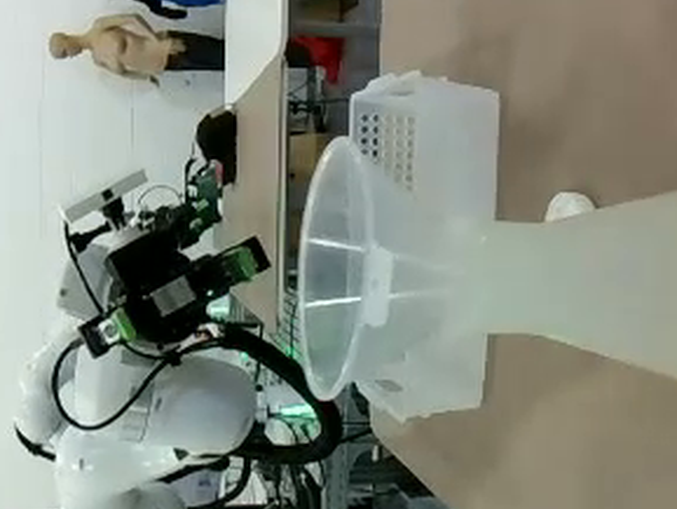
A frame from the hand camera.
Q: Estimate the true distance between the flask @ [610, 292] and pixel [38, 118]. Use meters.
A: 4.851 meters
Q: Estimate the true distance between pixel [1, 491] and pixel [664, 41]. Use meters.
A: 5.152 meters
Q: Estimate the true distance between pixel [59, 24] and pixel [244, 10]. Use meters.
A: 2.874 meters
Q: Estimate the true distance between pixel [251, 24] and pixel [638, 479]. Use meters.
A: 1.903 meters
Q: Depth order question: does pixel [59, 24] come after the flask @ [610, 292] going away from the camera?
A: Yes
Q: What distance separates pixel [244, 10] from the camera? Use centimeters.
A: 229.6 centimeters
